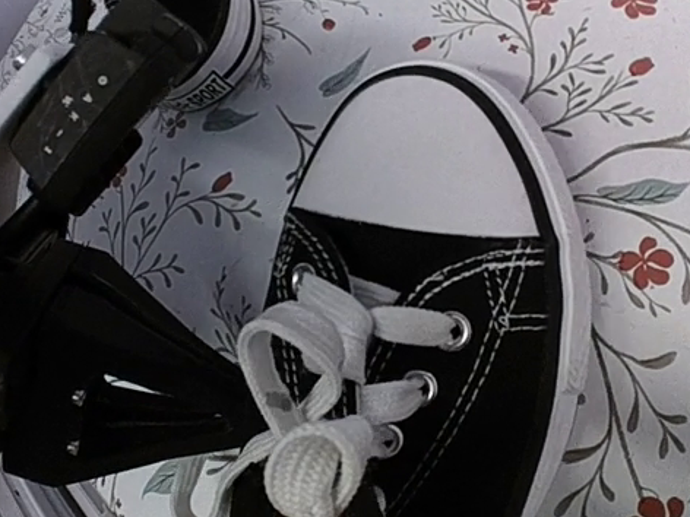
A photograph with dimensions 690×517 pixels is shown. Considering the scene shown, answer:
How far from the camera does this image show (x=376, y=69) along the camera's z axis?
0.606 ft

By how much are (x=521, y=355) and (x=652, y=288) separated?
1.93 inches

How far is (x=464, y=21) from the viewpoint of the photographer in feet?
0.565

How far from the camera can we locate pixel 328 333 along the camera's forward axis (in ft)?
0.376

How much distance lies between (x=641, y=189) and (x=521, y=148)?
1.84 inches

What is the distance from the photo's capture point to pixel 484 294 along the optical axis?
11.4 cm

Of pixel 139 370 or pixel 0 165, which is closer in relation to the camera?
pixel 0 165

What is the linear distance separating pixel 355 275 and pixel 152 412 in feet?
0.277

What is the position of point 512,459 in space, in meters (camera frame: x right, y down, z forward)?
(0.039, 0.047, 0.105)

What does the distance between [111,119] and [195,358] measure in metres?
0.076

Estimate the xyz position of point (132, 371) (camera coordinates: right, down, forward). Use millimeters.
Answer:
(-57, 31, 124)

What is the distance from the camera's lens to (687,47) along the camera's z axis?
5.11 inches

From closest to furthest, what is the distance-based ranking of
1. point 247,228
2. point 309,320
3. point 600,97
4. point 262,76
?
point 309,320 < point 600,97 < point 247,228 < point 262,76

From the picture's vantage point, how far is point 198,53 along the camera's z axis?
104mm

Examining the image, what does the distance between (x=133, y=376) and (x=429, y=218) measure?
3.50 inches

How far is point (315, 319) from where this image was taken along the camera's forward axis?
0.117 m

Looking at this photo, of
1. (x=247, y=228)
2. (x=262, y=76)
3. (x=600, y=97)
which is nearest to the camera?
(x=600, y=97)

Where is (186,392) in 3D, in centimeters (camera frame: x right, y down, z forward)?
(-4.5, 3.9, 13.6)

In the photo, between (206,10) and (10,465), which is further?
(206,10)

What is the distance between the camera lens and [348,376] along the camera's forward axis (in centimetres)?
11.3

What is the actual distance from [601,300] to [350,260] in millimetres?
72

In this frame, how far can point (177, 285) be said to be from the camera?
0.202m

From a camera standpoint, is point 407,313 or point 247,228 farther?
point 247,228
